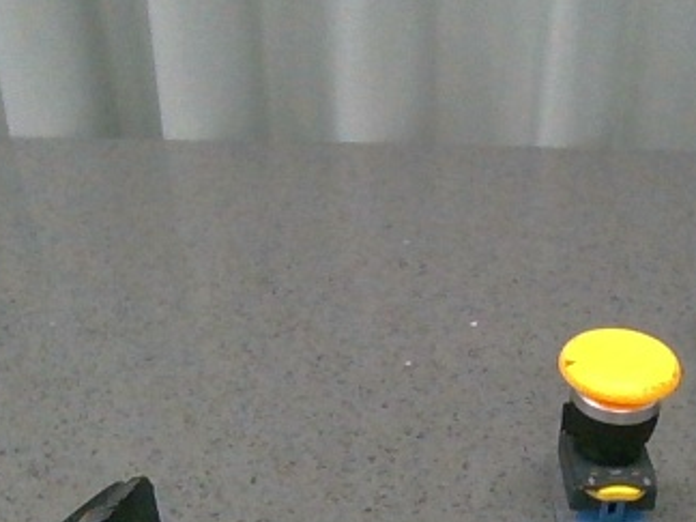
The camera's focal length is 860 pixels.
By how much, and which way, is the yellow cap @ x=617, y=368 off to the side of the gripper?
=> right: 6 cm
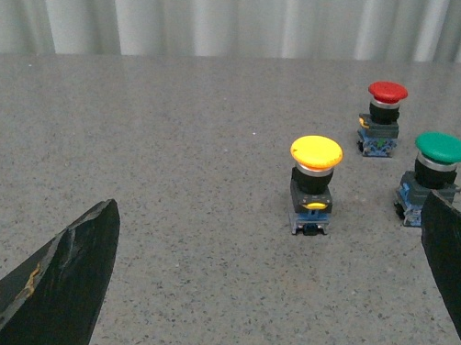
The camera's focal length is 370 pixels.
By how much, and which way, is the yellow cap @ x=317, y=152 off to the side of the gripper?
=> right: 6 cm
